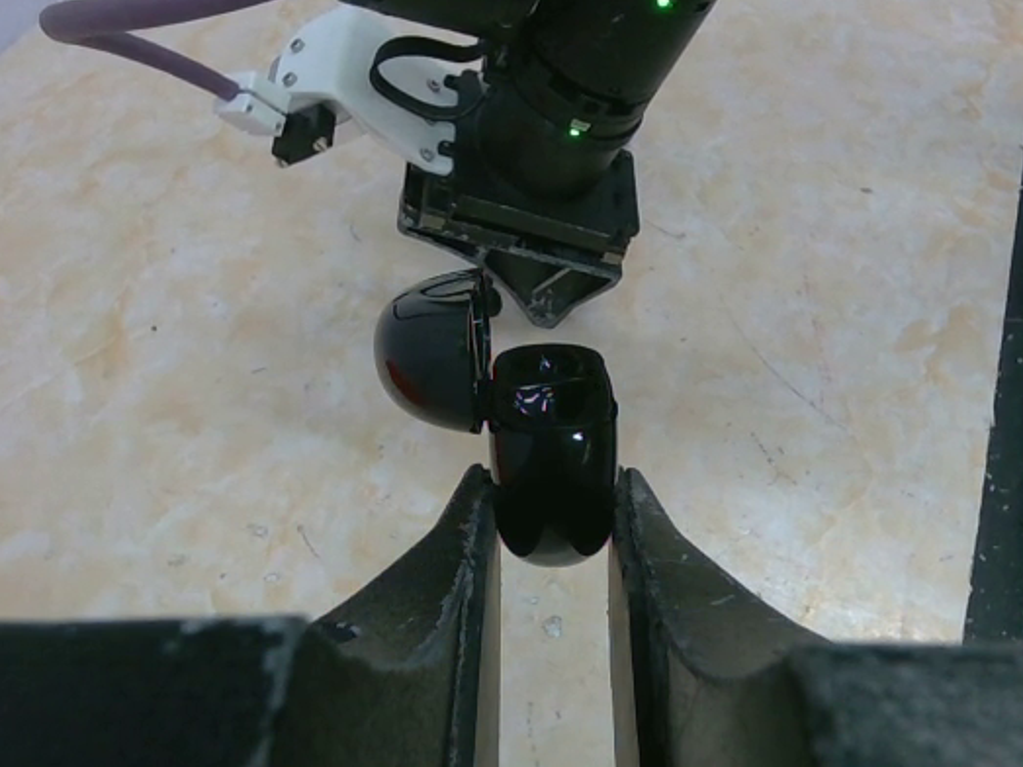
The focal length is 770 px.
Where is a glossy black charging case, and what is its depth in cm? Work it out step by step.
Pixel: (552, 433)
Edge pixels: (424, 283), (611, 525)
Size in pixels = √((611 − 424)² + (525 − 283)²) = 306 px
Actual size ≈ 5.1 cm
Distance from the camera = focal length × actual size / size in pixels = 770 × 5.1 / 306 = 12.8 cm
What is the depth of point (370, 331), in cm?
41.4
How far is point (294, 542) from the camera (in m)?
0.35
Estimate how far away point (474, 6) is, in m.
0.23
